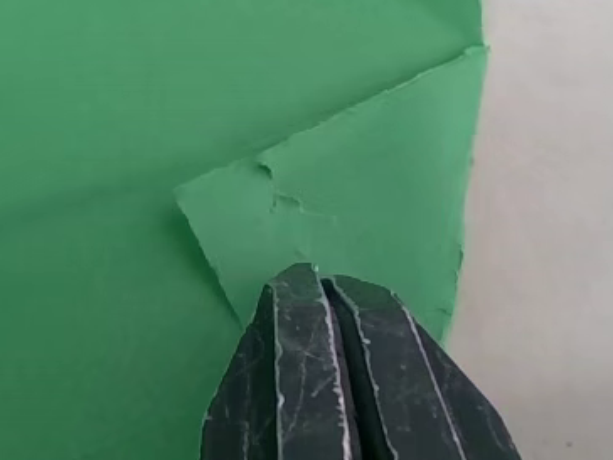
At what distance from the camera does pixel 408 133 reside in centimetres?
12.6

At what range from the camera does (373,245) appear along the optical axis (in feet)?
0.379

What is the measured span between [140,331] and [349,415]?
0.171ft

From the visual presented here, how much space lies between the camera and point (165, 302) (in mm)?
109

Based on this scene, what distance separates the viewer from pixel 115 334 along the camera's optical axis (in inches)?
4.16

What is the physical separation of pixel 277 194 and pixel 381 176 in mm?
20

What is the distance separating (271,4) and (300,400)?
10.2 centimetres

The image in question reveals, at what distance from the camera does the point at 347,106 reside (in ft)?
0.430

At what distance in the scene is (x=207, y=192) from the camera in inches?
4.61

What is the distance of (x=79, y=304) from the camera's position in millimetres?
107

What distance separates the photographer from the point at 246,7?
141 millimetres

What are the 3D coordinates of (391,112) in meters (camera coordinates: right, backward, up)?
(0.016, -0.128, 0.023)

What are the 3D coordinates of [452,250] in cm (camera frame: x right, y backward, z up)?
(2.6, -12.0, -0.4)

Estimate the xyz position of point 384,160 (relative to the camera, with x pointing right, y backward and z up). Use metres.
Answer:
(0.014, -0.123, 0.013)

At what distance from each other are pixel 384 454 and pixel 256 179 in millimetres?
67

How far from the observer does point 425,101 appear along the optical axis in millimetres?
130

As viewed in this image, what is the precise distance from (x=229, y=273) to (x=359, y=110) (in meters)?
0.041
